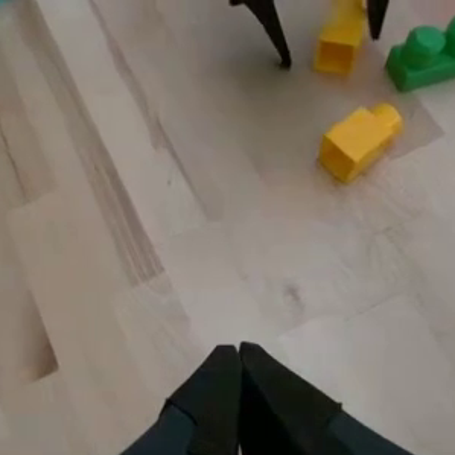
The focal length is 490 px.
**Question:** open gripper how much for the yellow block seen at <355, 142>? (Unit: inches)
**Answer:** About 1.3in

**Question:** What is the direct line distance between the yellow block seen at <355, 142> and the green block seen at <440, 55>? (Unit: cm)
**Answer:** About 10.8cm

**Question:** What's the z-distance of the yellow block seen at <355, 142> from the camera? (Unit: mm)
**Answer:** About 339mm

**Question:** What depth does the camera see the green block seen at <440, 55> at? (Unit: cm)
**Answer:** About 36.7cm

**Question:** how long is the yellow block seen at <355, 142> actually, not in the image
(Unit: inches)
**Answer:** About 2.5in

